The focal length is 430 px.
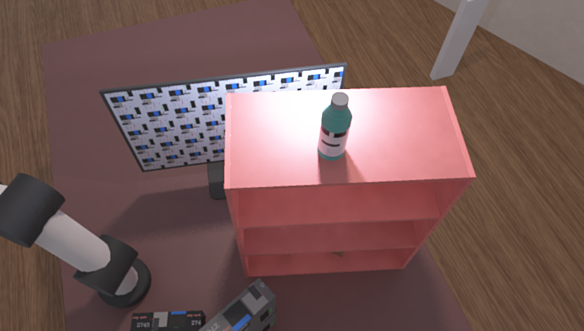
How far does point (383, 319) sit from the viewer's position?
1.187m

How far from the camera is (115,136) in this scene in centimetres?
148.8

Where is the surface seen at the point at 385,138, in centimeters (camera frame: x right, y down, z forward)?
(18.4, -5.4, 84.0)

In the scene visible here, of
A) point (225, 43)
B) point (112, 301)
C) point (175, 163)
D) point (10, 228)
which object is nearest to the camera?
point (10, 228)

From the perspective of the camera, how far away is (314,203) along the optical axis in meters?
0.961

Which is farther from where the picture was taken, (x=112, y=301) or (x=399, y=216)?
(x=112, y=301)

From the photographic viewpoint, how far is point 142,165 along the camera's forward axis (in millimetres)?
1271

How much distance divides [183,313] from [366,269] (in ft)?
1.730

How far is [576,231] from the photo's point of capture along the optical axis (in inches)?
92.84

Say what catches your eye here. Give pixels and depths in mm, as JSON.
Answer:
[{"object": "bottle", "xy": [335, 127], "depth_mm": 720}]

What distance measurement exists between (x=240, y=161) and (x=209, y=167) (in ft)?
2.101

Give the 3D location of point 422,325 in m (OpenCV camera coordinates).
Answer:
(0.363, 0.443, 1.182)

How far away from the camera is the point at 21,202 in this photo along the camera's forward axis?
33.50 inches

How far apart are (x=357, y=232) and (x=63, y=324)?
167.5cm

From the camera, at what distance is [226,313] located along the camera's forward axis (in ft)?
3.021

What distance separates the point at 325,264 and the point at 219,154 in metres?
0.457

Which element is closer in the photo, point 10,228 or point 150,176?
point 10,228

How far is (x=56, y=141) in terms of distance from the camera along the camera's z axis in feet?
4.822
